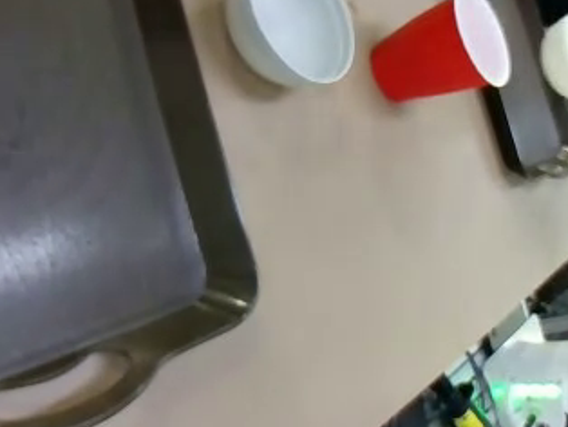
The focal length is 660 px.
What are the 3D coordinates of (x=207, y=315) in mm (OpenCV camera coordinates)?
(-46, 61, 388)

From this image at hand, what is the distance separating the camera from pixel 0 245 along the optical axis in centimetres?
30.7

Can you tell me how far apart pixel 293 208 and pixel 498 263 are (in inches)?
12.44

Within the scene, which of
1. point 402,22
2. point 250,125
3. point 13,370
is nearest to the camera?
point 13,370

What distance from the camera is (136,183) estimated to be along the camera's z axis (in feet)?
1.251

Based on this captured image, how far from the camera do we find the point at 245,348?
413 millimetres

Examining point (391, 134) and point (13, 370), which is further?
point (391, 134)

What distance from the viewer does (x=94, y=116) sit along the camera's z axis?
0.366 metres

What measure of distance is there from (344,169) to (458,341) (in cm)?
20.3

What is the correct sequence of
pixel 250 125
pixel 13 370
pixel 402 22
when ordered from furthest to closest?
pixel 402 22
pixel 250 125
pixel 13 370

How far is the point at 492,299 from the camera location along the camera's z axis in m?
0.658

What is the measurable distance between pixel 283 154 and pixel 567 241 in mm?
568

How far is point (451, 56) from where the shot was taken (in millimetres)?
525

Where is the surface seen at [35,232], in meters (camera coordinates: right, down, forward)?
(-0.129, 0.010, 0.325)

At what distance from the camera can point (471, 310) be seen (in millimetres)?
620

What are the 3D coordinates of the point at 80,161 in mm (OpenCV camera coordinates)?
(-114, -28, 353)

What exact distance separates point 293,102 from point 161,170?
0.138 metres

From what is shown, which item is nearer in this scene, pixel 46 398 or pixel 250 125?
pixel 46 398

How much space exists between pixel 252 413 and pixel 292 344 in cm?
5.8

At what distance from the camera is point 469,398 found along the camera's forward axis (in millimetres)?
785

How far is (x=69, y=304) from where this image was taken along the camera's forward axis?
1.094 feet

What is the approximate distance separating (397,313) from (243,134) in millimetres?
204

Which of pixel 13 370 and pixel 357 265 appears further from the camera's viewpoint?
pixel 357 265
